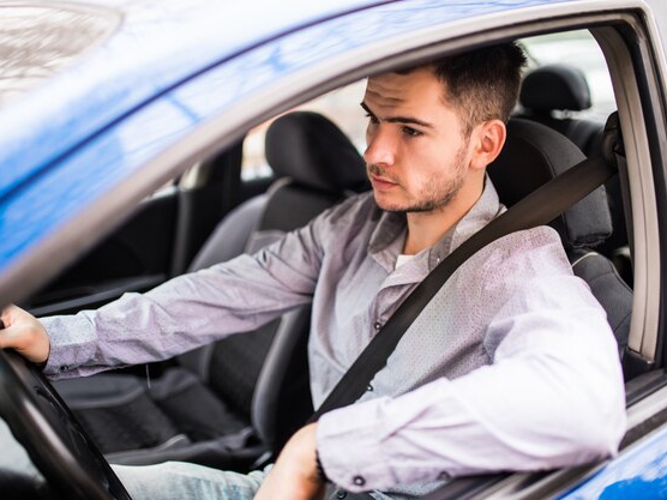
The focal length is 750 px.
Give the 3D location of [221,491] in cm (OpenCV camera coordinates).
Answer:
(-22, 48, 150)

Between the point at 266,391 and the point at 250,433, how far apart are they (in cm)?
19

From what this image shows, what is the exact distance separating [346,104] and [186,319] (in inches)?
155

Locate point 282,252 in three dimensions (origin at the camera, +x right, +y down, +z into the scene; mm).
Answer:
(-126, 6, 1858)

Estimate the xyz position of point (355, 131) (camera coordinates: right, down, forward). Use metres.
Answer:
(0.17, -0.89, 5.64)

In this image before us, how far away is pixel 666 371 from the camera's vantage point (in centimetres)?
121

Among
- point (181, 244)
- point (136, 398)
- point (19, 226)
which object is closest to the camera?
point (19, 226)

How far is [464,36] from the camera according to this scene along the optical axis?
3.24ft

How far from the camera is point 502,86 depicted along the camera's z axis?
1.53m

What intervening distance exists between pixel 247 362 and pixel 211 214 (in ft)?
3.82

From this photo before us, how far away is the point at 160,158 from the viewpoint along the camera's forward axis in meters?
0.80

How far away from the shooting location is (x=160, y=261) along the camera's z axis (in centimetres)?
340

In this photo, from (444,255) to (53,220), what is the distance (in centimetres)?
94

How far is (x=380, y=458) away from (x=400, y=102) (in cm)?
68

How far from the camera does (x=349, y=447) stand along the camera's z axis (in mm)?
1026

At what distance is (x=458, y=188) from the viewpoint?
5.00 ft

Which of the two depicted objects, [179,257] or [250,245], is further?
[179,257]

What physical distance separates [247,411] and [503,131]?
1382 mm

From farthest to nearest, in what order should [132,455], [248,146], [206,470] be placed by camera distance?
[248,146] → [132,455] → [206,470]

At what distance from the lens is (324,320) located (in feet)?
5.73

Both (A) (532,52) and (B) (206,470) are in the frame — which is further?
(A) (532,52)

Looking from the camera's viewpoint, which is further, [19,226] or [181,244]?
[181,244]

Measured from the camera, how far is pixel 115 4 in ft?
3.40
